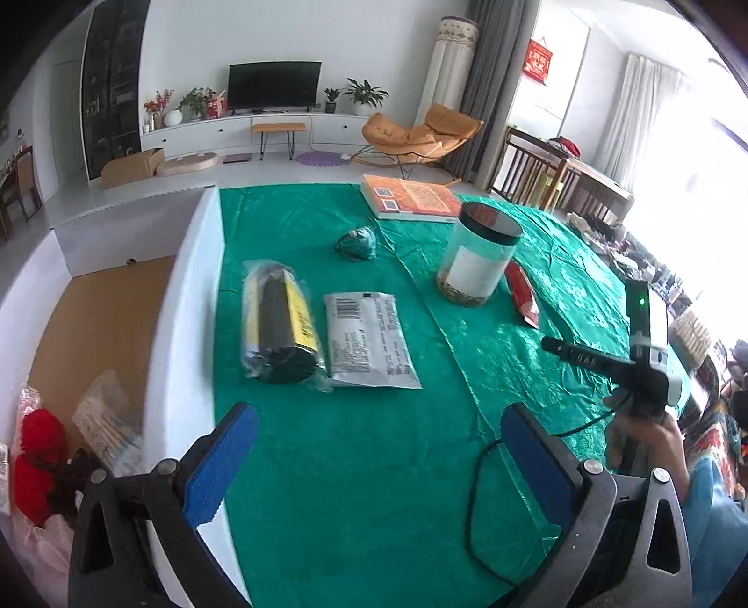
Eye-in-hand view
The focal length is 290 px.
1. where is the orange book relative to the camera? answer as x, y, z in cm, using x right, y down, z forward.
(6.3, -24.5, 53.1)
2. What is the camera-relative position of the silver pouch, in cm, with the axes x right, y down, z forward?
(-1.0, 1.8, 27.9)
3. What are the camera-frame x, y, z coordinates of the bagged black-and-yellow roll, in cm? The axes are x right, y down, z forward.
(-7.9, 0.2, 22.6)
